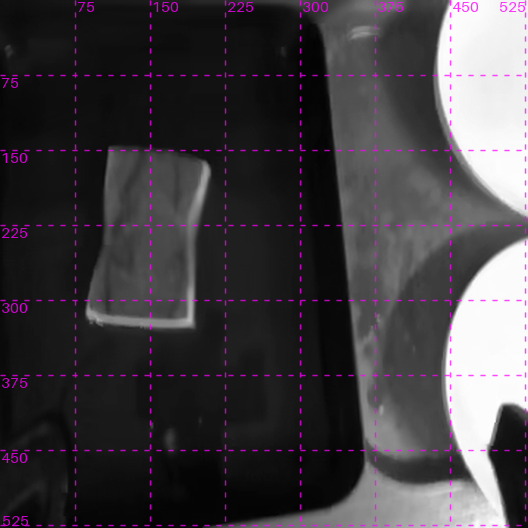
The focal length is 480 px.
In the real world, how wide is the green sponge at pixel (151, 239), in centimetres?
~4.7 centimeters.
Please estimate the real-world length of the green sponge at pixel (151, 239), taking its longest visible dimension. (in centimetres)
~9.4 centimeters.
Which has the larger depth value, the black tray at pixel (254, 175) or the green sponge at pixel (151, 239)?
The black tray.
